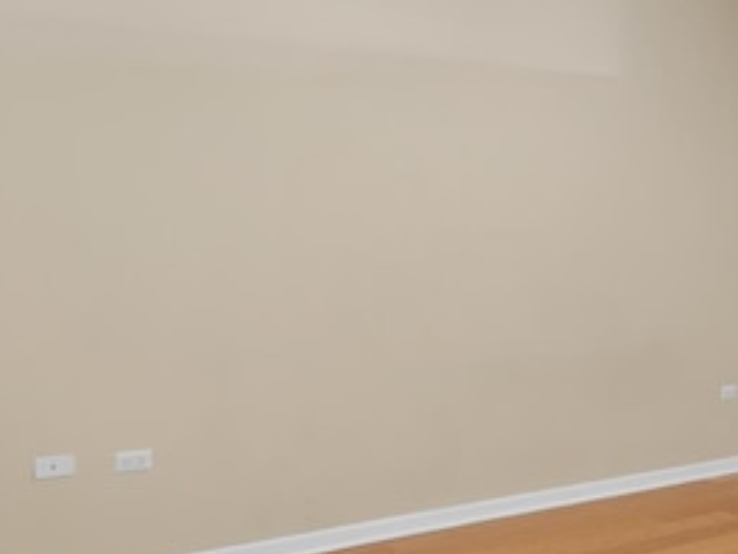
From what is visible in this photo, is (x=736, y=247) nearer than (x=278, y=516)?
No

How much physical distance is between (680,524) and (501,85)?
2314 millimetres

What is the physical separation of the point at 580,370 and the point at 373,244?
1.35m

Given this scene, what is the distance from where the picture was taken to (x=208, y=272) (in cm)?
388

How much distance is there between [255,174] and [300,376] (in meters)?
0.87

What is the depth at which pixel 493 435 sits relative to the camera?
14.7ft

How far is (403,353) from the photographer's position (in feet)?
14.0

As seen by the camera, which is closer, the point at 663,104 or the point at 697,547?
the point at 697,547

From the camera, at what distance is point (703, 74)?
16.5ft

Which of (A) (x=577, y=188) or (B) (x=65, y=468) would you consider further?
(A) (x=577, y=188)

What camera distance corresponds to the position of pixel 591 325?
4726mm

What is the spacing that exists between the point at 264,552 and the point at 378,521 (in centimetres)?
52

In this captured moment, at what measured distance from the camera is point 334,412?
413 centimetres

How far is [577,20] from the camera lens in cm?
465

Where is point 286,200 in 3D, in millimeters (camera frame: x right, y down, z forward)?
(-327, -330, 4004)

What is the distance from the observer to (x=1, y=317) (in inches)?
142

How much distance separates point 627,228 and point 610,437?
1.14 m

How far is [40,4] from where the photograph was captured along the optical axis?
3629 millimetres

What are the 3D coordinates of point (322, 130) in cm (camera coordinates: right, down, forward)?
(-18, -64, 408)

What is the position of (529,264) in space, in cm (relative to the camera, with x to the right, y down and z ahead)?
(82, -6, 455)

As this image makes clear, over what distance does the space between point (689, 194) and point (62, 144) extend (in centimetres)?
323
